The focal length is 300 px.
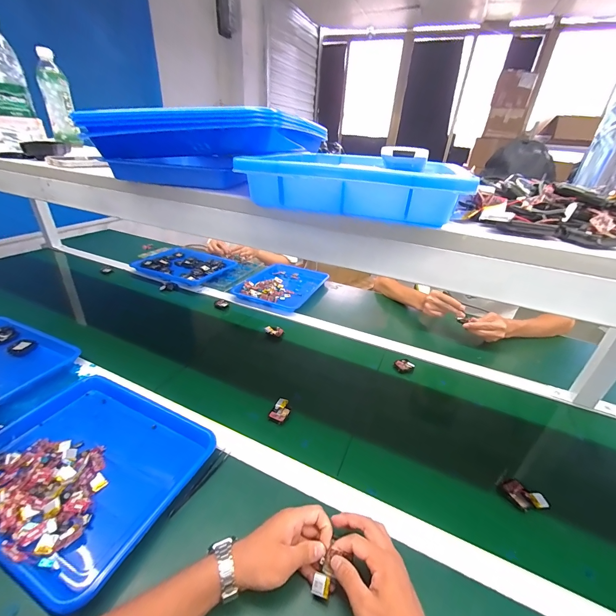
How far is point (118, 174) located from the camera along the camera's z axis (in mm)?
373

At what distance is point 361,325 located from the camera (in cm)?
97.8

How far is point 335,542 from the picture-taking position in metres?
0.363

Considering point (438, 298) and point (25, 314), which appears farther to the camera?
point (25, 314)

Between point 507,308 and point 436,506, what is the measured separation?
0.813 meters

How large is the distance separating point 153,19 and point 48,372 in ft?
6.602

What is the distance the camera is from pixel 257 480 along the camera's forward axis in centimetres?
48.8

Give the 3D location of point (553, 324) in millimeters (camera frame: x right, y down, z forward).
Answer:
(685, 44, 835)

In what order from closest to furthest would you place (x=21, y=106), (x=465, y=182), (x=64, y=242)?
(x=465, y=182), (x=21, y=106), (x=64, y=242)

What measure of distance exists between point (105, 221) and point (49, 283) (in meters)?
0.767

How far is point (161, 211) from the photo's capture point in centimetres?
39.9

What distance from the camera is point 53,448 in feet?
1.568

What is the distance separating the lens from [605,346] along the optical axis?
590 mm

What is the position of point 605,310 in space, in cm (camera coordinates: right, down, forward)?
(24.1, 0.2, 24.2)

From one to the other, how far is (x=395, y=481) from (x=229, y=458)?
28.5 cm

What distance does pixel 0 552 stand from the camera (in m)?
0.348

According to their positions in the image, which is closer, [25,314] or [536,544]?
[536,544]

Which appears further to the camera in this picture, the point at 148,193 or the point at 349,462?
the point at 349,462

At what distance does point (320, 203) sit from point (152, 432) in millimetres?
491

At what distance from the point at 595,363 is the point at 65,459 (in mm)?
978

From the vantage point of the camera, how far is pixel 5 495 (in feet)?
1.354

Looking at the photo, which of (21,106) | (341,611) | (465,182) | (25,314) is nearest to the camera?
(465,182)

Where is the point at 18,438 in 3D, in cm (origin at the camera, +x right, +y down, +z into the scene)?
(-48.0, 21.6, 50.1)
